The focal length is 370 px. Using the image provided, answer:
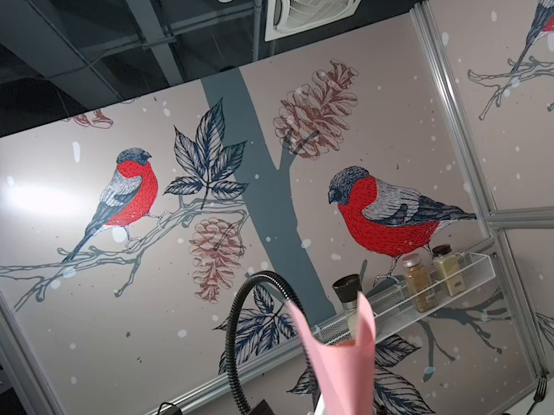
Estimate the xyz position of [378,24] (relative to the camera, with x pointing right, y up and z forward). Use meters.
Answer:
(0.245, 0.402, 0.862)

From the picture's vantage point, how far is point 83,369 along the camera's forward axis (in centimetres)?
78.2

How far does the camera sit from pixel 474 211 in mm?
873

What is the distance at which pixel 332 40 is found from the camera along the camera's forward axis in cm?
85.6

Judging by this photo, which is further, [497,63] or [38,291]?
[38,291]

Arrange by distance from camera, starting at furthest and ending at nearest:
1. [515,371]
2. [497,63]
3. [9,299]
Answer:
[515,371], [9,299], [497,63]

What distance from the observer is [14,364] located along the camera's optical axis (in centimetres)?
74.3

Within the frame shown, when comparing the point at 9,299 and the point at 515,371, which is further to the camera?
the point at 515,371

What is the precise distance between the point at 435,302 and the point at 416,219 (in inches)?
8.03

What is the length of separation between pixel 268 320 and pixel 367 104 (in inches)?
20.49

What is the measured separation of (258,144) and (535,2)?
0.587 m

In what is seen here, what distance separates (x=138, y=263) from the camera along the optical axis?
80.4 cm

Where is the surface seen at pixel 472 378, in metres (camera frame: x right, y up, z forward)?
(0.508, -0.416, 0.851)

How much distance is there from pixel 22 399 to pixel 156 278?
286mm

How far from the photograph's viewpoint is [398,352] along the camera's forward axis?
0.845 m

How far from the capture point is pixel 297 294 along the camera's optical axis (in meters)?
0.834

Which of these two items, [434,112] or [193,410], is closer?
[193,410]

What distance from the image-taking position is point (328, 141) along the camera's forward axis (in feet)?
2.793

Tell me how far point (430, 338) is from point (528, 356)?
29.8 cm

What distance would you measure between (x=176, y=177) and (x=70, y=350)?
0.368 m

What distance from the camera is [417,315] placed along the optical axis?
0.749 m

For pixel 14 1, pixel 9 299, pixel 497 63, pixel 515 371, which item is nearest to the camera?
pixel 497 63

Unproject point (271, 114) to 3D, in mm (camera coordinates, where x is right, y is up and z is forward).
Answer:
(-3, 190, 841)
